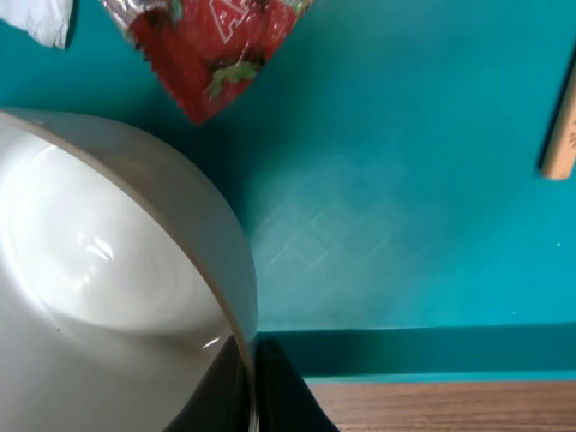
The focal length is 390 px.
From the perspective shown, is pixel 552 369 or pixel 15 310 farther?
pixel 552 369

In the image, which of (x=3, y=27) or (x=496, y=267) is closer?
(x=3, y=27)

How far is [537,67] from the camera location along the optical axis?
12.1 centimetres

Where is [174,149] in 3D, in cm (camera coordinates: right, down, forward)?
(-3.6, -2.1, 12.0)

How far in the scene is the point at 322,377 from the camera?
5.96 inches

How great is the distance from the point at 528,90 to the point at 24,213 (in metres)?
0.17

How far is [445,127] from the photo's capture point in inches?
5.04

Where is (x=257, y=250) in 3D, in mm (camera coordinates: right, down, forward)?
(-12, 13, 146)

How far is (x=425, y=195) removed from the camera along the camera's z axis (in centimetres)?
13.7

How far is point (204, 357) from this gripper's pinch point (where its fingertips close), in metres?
0.05

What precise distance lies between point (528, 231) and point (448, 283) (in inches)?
1.28

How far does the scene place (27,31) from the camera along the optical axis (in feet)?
0.37

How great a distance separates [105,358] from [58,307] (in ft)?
0.09

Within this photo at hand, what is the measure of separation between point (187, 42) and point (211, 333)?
0.10m

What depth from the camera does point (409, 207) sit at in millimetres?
139

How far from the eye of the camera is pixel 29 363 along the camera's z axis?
0.13 m

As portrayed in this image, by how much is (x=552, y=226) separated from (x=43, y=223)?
0.580ft

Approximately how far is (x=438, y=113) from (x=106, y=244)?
0.391 feet

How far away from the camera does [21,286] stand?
5.23 inches

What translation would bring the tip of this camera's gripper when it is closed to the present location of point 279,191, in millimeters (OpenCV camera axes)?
(6, -43, 42)

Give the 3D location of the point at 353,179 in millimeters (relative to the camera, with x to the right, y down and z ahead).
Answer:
(22, -12, 135)

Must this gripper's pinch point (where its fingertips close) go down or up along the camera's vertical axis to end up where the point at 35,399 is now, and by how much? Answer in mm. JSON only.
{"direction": "down", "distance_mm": 28}

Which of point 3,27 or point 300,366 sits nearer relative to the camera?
point 3,27

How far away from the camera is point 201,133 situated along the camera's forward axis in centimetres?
12.8

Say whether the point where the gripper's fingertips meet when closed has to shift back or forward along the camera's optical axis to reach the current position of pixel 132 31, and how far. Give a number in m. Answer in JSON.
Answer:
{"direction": "back", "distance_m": 0.024}
